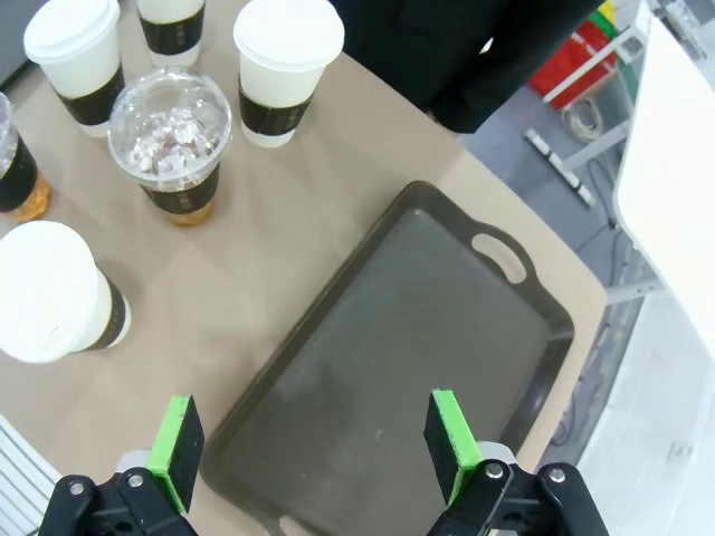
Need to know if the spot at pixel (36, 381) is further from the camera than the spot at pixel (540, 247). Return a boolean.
False

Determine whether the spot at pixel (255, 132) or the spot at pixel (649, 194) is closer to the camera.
The spot at pixel (255, 132)

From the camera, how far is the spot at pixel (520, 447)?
41.7 cm

